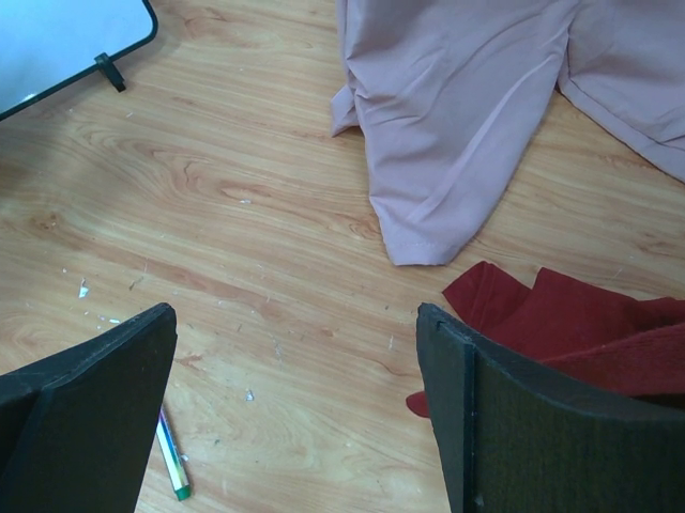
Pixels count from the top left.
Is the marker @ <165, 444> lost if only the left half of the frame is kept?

No

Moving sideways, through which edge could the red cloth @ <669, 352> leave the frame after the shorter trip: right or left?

Right

